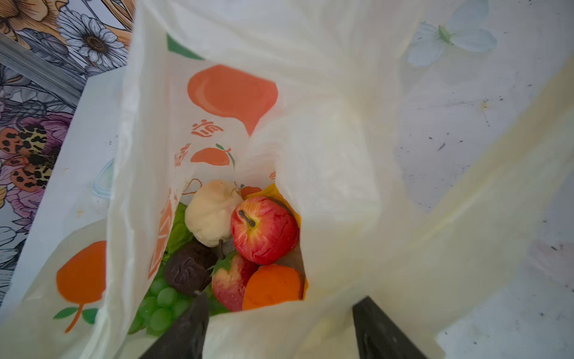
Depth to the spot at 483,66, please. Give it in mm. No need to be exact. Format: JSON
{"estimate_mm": 229}
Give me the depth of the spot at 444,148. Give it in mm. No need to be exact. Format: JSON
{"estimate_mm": 219}
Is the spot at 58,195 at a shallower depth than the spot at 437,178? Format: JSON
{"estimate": false}
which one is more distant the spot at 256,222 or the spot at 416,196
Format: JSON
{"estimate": "spot at 416,196"}
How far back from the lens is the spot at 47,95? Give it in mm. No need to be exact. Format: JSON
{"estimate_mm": 516}
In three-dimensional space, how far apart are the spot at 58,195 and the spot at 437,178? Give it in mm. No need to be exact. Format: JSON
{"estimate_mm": 687}
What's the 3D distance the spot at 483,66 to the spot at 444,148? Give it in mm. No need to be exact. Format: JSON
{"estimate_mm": 104}
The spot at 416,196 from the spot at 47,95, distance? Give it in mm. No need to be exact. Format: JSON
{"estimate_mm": 835}
